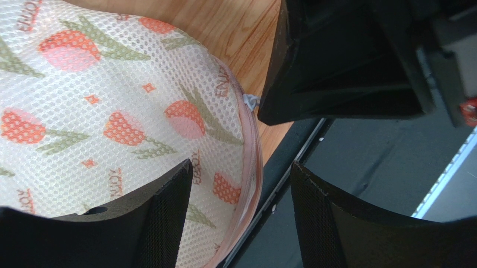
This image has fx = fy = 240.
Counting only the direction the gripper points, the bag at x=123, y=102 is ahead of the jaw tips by 24 mm.
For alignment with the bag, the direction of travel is left.
